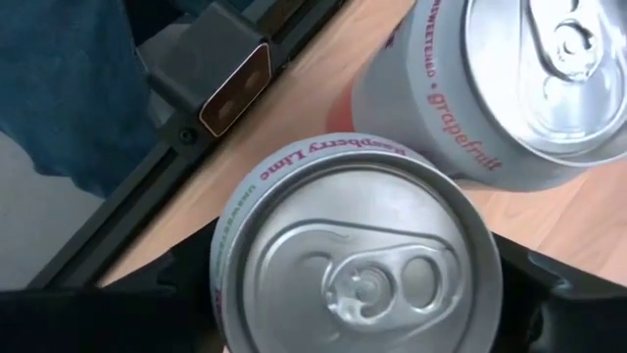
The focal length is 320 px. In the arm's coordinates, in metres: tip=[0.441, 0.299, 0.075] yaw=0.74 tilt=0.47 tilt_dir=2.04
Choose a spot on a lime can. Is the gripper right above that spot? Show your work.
Lime can: at (353, 255)
Going straight down, the gripper lands at: (341, 231)
Offset right in the image: about -0.008 m (as if seen from straight overhead; perspective puts the point's pixel right of the landing spot)
Offset up in the image: about -0.001 m
Image right, in the arm's axes = (cos(yaw), sin(yaw)) = (cos(0.74), sin(0.74)) = (0.738, 0.674)
Image up, in the arm's axes = (-sin(yaw), cos(yaw)) = (-0.674, 0.738)
Move = offset right * image right + offset up * image up = -0.008 * (0.738, 0.674) + (-0.001) * (-0.674, 0.738) = (-0.005, -0.006) m
New position = tip + move = (0.441, 0.299) + (-0.005, -0.006) = (0.436, 0.293) m
Distance to move = sqrt((-0.005)^2 + (-0.006)^2) = 0.008 m
Lined up (within 0.02 m)? 0.008 < 0.02, so yes
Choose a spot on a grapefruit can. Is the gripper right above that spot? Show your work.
Grapefruit can: at (519, 78)
Going straight down, the gripper lands at: (341, 231)
Offset right in the image: about 0.029 m
Offset up in the image: about 0.037 m
Image right, in the arm's axes = (cos(yaw), sin(yaw)) = (cos(0.74), sin(0.74)) = (0.738, 0.674)
Image up, in the arm's axes = (-sin(yaw), cos(yaw)) = (-0.674, 0.738)
Move = offset right * image right + offset up * image up = 0.029 * (0.738, 0.674) + 0.037 * (-0.674, 0.738) = (-0.004, 0.047) m
New position = tip + move = (0.441, 0.299) + (-0.004, 0.047) = (0.437, 0.346) m
Distance to move = sqrt((-0.004)^2 + 0.047^2) = 0.047 m
Lined up (within 0.02 m)? 0.047 >= 0.02, so no
